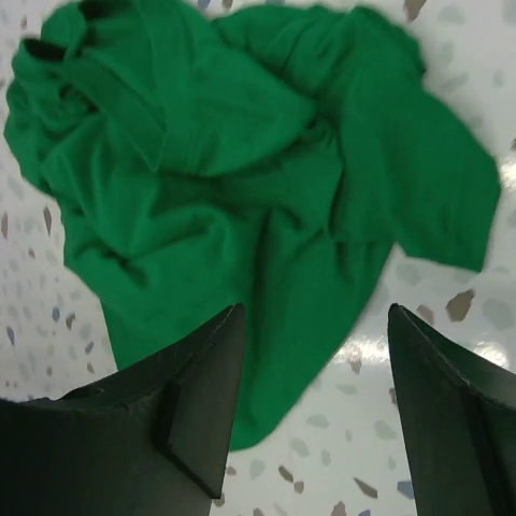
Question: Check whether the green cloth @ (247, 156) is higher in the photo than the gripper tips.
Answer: yes

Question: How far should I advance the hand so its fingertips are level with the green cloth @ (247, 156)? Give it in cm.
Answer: about 12.6 centimeters

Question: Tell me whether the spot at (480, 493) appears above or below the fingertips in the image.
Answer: below

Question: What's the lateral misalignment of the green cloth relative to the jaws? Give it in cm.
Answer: left: 4.1 centimeters

